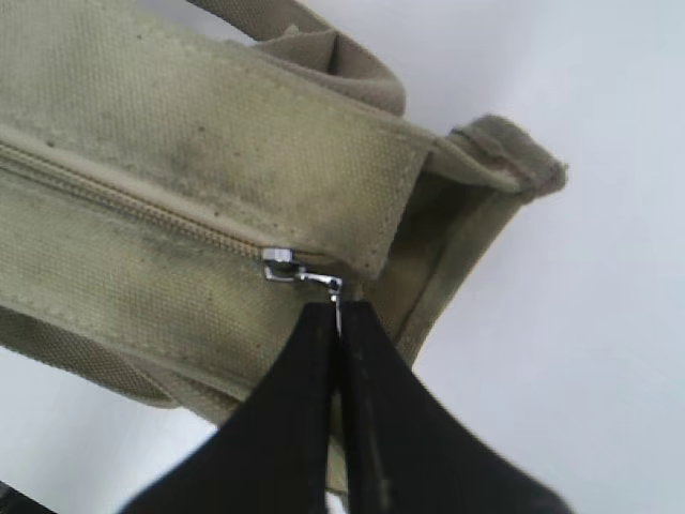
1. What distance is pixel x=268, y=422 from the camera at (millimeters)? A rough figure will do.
Roughly 74 millimeters.
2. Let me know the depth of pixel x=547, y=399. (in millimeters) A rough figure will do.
Looks like 316 millimeters.
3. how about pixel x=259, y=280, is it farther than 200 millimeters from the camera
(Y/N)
N.
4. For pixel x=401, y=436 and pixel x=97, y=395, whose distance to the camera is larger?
pixel x=97, y=395
